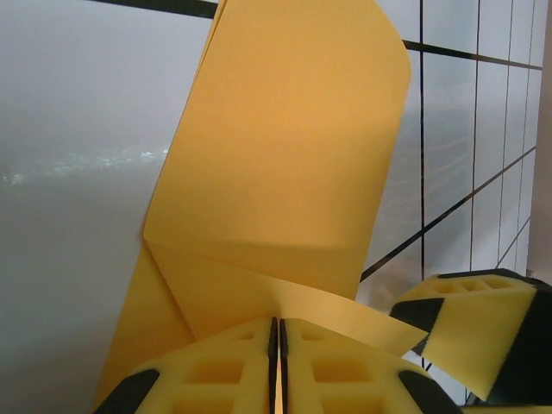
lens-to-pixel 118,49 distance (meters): 0.071
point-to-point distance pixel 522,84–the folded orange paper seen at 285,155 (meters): 0.382
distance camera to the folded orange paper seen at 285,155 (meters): 0.109
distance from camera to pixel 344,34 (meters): 0.125
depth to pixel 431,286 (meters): 0.161
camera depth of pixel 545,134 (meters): 0.476
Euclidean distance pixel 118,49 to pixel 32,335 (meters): 0.060
